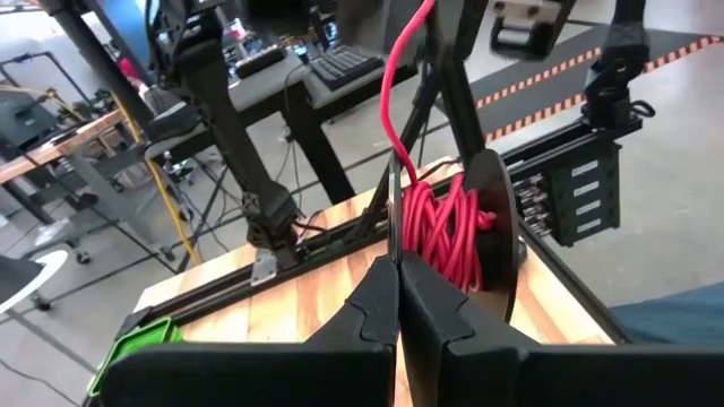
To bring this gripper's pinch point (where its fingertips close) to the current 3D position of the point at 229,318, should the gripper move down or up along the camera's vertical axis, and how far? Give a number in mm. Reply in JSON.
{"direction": "down", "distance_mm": 183}

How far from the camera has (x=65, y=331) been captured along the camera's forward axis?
2.649 m

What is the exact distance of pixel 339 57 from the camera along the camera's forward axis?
111.6 cm

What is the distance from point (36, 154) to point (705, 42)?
4.384 meters

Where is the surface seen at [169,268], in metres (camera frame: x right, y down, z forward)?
(-1.425, 0.446, 2.650)

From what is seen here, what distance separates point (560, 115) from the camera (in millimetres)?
2163

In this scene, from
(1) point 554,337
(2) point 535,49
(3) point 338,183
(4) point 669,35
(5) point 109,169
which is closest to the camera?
(2) point 535,49

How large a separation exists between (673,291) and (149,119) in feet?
5.215

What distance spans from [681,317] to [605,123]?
0.317 metres

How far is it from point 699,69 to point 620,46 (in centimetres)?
211.4

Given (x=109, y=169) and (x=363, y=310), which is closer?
(x=363, y=310)

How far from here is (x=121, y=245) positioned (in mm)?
3602

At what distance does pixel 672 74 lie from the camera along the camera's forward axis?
2.048 m

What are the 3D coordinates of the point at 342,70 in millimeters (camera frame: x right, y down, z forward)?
(-62, -372, 997)

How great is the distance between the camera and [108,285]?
9.808 ft

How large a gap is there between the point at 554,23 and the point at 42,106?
15.412ft

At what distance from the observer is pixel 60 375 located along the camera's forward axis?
7.264 ft

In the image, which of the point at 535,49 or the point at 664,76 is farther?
the point at 664,76

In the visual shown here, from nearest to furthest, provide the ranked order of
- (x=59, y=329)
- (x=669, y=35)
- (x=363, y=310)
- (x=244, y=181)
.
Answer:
(x=363, y=310) → (x=244, y=181) → (x=669, y=35) → (x=59, y=329)

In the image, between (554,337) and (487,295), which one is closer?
(487,295)

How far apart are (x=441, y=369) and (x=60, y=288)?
4363mm

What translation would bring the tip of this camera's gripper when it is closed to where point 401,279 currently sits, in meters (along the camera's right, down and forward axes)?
(-0.002, -0.002, -0.022)

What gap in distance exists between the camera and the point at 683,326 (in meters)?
0.486

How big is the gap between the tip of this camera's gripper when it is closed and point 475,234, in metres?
0.033

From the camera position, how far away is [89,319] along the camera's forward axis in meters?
2.652

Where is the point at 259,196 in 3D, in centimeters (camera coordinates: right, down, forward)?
(-16.4, -1.7, 57.0)

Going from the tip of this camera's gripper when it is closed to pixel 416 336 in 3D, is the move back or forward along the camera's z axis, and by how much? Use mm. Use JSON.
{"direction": "back", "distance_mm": 31}
